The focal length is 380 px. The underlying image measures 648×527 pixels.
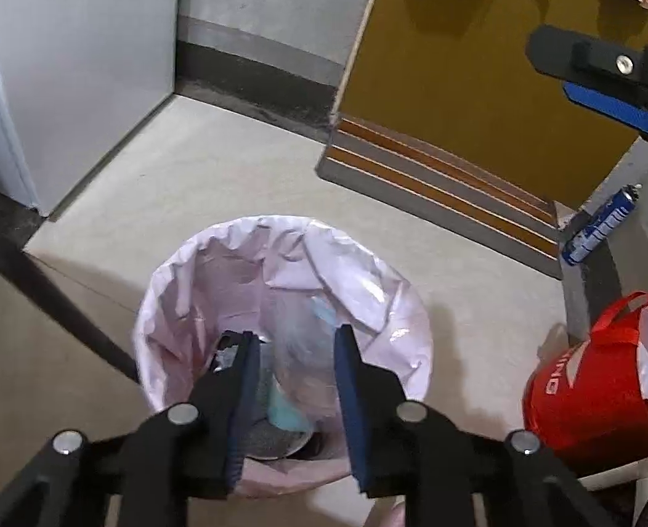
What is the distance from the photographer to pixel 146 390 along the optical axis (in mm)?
260

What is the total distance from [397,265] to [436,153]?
1.210 ft

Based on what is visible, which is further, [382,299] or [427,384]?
[382,299]

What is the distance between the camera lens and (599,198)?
89.2 cm

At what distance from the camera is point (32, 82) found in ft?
1.317

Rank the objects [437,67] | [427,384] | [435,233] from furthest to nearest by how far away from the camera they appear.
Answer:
1. [435,233]
2. [437,67]
3. [427,384]

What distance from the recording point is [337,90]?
2.894 ft

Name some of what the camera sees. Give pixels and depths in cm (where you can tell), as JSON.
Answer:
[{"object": "pink-lined trash bin", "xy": [284, 304], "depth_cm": 46.6}, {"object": "clear snack wrapper", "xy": [306, 334]}]

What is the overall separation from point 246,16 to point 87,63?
1.395 feet

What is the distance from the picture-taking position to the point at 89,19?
0.449 m

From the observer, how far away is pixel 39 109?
444 millimetres

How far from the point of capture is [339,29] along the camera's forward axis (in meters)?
0.753

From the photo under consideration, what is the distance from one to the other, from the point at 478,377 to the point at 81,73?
924 mm

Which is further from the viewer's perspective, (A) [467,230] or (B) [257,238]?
(A) [467,230]

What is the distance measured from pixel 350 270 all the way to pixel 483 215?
2.161 ft

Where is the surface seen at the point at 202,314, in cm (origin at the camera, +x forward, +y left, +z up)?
(41.2, 13.7, -5.8)

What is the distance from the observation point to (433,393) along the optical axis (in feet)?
2.064

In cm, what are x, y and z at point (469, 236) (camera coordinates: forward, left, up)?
(87.1, -35.4, 6.3)
